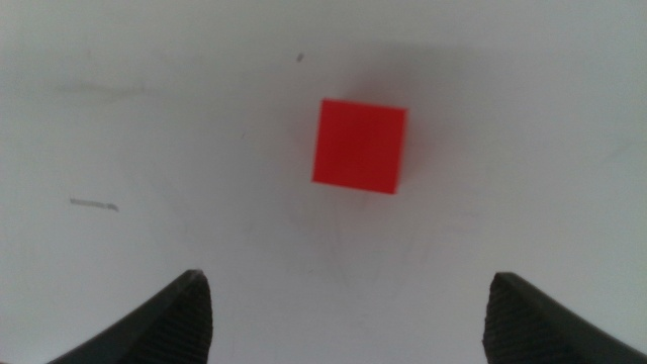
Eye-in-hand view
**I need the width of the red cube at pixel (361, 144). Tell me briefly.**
Probably around 4.7 cm.

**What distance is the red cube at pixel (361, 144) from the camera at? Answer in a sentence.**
It's roughly 24.9 cm from the lens.

